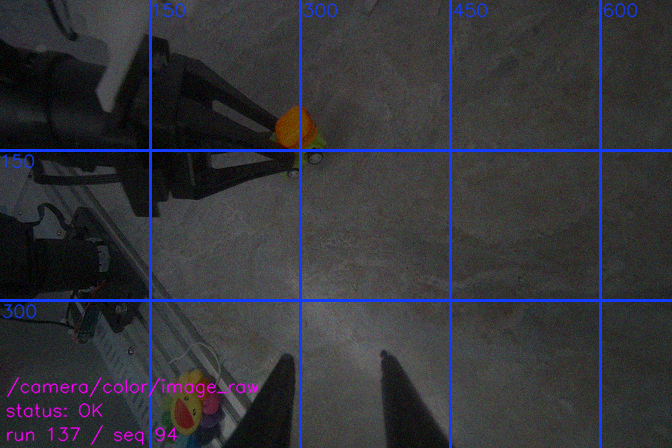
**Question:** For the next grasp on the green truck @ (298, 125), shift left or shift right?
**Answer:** left

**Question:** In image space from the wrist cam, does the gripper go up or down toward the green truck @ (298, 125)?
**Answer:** up

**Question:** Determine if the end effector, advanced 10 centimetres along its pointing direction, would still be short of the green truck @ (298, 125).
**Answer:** yes

